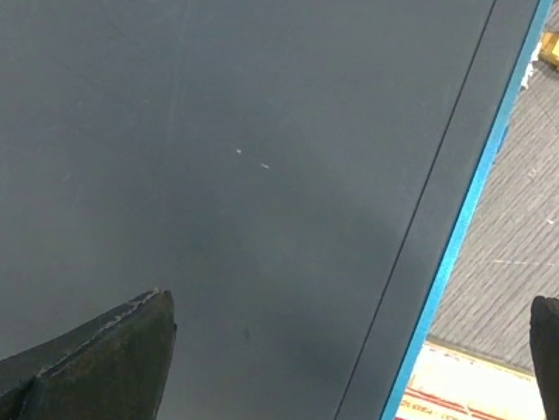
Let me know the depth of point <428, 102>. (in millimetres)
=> Point <428, 102> sits about 216 millimetres away.
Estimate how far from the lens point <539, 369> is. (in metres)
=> The camera is 0.135 metres from point <539, 369>.
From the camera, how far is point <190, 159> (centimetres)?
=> About 22.0 centimetres from the camera.
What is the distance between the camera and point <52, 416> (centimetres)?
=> 9.5 centimetres.
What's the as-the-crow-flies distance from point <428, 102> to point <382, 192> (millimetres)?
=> roughly 37 millimetres
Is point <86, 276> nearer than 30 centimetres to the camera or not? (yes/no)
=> Yes
